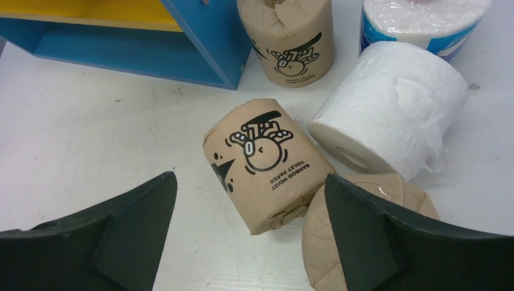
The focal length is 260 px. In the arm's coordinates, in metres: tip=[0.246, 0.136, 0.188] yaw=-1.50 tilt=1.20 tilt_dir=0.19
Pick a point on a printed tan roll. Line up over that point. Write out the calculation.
Printed tan roll: pixel (272, 168)
Where the gripper would land: (282, 196)
Offset right in the picture: about -0.008 m
Offset up in the picture: about 0.026 m
Picture right, in the arm's axes = (cos(yaw), sin(yaw)) = (cos(-1.50), sin(-1.50)) = (0.071, -0.997)
Picture up, in the arm's axes = (-sin(yaw), cos(yaw)) = (0.997, 0.071)
Move = offset right * picture right + offset up * picture up = -0.008 * (0.071, -0.997) + 0.026 * (0.997, 0.071) = (0.025, 0.010) m
Target = tip + move = (0.246, 0.136) + (0.025, 0.010) = (0.271, 0.146) m
Length of the move = sqrt(0.025^2 + 0.010^2) = 0.027 m
Lined up already (within 0.02 m)? 0.027 >= 0.02, so no
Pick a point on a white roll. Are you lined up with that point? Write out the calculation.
White roll: pixel (379, 124)
Where the gripper would land: (282, 196)
Offset right in the picture: about 0.085 m
Offset up in the picture: about 0.053 m
Picture right, in the arm's axes = (cos(yaw), sin(yaw)) = (cos(-1.50), sin(-1.50)) = (0.071, -0.997)
Picture up, in the arm's axes = (-sin(yaw), cos(yaw)) = (0.997, 0.071)
Move = offset right * picture right + offset up * picture up = 0.085 * (0.071, -0.997) + 0.053 * (0.997, 0.071) = (0.059, -0.081) m
Target = tip + move = (0.246, 0.136) + (0.059, -0.081) = (0.305, 0.055) m
Length of the move = sqrt(0.059^2 + (-0.081)^2) = 0.100 m
Lined up (within 0.02 m)? 0.100 >= 0.02, so no
